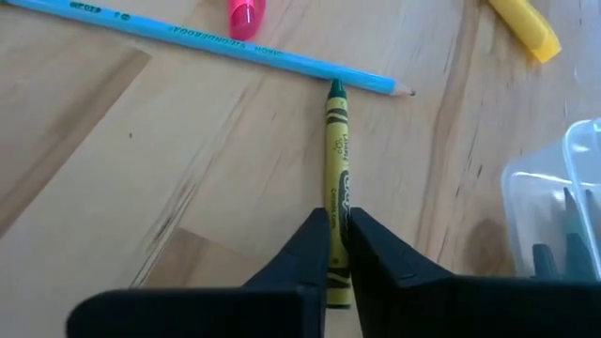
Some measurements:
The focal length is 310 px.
Checking: how far is the surface at [161, 38] from my camera right now? -> 4.2 in
Is the surface at [168, 311] farther from the camera than the surface at [439, 131], or is it the other way around? -> the surface at [439, 131]
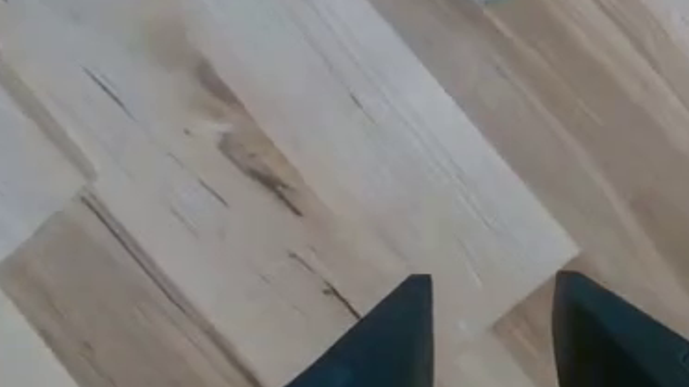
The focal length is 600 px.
Checking: how far is the surface at [654, 323] from my camera right now? -> 2.9 in
Is the surface at [191, 171] farther from the camera than the surface at [613, 154], or is it the other way around? -> the surface at [191, 171]
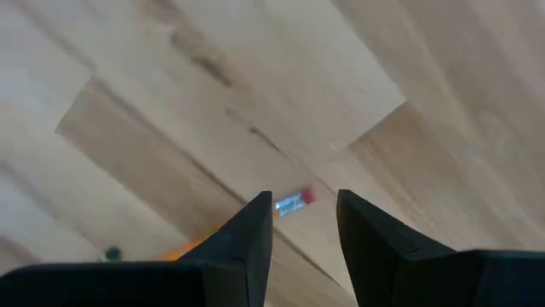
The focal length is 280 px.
Checking: how far is the surface at [501, 181] from my camera right now? -> 5.0 in
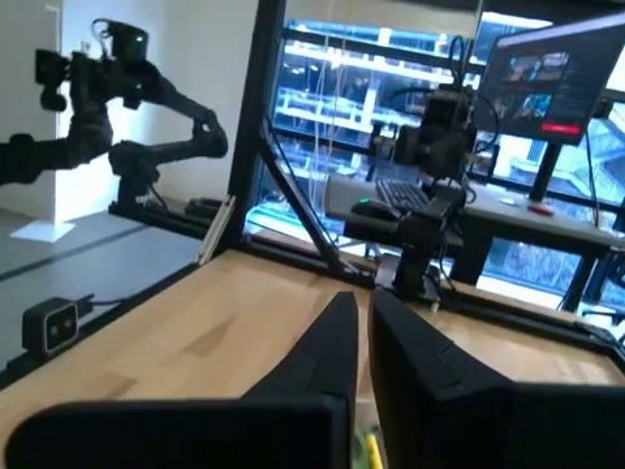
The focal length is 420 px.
Checking: how far is the surface at [176, 38] from my camera right now? -> 129.5 in
